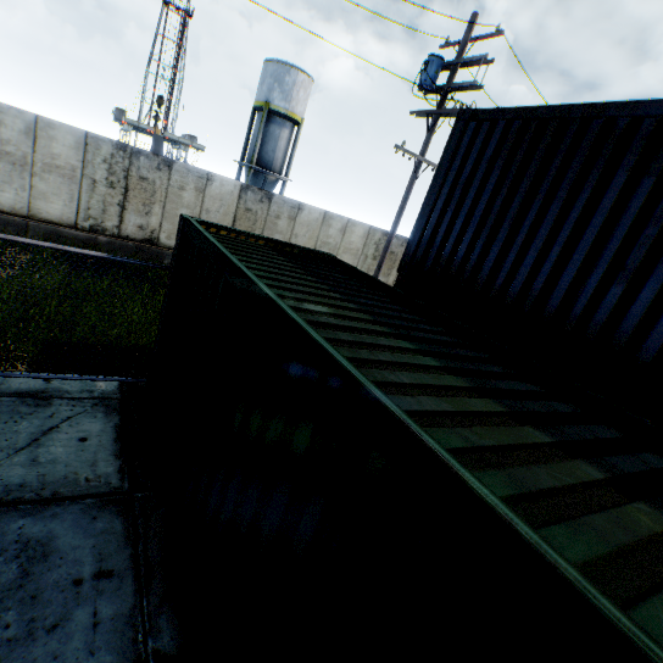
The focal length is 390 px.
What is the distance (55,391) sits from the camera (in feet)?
18.4

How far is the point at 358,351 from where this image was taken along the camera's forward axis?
2.67m

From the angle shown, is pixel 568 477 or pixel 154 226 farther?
pixel 154 226

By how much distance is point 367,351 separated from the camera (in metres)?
2.73

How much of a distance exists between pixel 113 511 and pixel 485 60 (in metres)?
13.1

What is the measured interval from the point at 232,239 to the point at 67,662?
4697 millimetres

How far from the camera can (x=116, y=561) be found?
12.0 feet

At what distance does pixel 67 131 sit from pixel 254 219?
6259mm

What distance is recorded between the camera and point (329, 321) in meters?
3.14

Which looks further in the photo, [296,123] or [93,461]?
[296,123]

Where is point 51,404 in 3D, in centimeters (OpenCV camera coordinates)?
(-400, 103, 533)

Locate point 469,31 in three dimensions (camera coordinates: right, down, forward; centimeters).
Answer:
(380, -833, 1113)

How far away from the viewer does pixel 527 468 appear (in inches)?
73.8

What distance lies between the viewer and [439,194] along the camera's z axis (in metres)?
7.23

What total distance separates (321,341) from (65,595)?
3.31 m

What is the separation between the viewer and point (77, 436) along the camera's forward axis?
4.94 metres

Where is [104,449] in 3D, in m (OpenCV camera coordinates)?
(-2.97, 1.53, 4.91)

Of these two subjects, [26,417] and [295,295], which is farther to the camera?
[26,417]

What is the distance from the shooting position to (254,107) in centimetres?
3134

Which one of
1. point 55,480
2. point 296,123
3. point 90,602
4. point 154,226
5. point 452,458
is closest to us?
point 452,458

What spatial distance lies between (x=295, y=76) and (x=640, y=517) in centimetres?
3438

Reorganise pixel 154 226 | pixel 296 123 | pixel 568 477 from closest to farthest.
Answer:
1. pixel 568 477
2. pixel 154 226
3. pixel 296 123

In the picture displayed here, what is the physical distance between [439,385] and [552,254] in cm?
396
